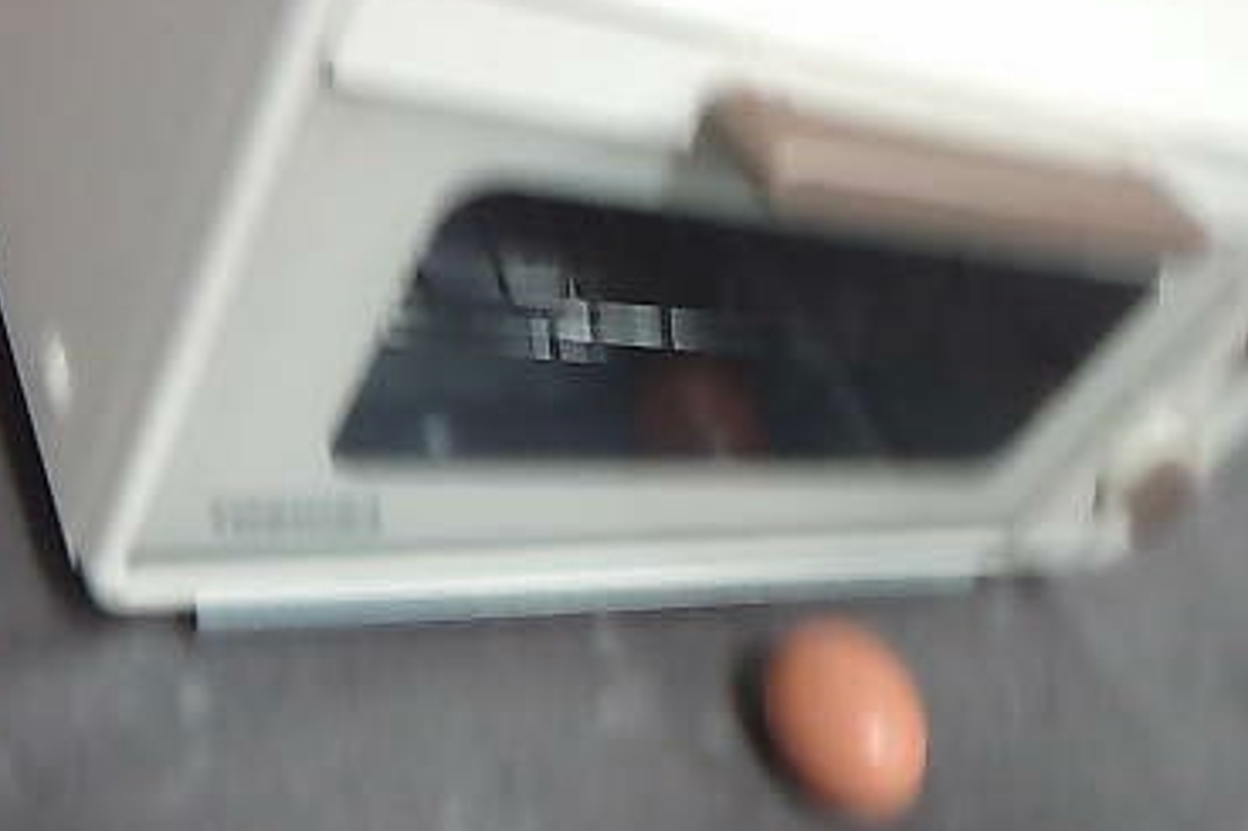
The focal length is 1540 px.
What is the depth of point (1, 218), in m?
0.385
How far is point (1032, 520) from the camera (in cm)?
52.6
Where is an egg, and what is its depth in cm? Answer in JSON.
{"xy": [839, 697], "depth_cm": 44.6}
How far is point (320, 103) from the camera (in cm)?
26.1
